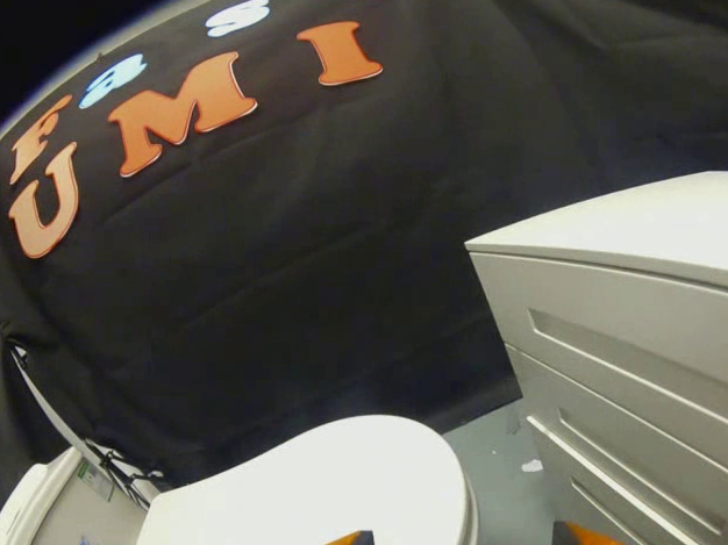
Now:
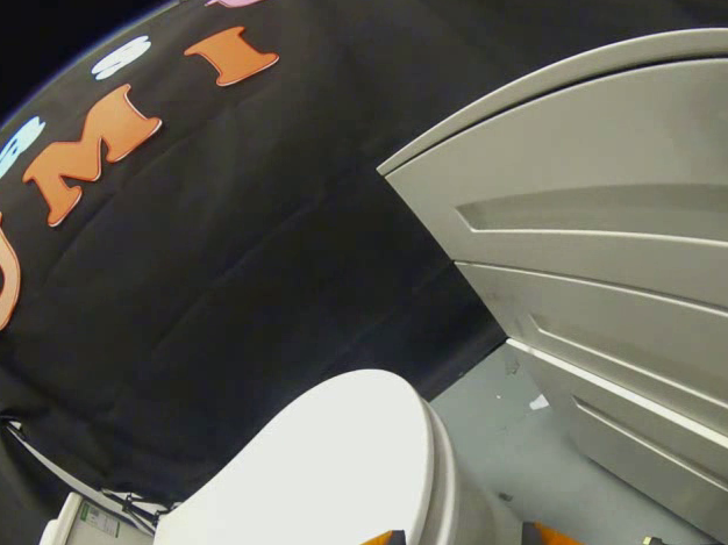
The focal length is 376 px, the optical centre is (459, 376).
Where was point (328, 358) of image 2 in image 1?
[349, 377]
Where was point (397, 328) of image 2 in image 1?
[418, 362]
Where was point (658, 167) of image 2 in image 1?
[699, 356]
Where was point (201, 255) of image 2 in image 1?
[256, 250]
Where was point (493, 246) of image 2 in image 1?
[546, 349]
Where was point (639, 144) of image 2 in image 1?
[692, 336]
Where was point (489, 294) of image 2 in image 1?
[524, 375]
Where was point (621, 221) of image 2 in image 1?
[656, 377]
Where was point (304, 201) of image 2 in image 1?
[367, 224]
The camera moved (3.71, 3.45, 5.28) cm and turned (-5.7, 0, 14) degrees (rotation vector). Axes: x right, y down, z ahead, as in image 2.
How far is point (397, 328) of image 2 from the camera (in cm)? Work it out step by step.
In image 1: (418, 362)
Lens distortion: too large to triangulate
Depth ≈ 109.9 cm
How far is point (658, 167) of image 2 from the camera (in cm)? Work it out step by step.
In image 1: (699, 356)
Lens distortion: too large to triangulate
Depth ≈ 10.4 cm
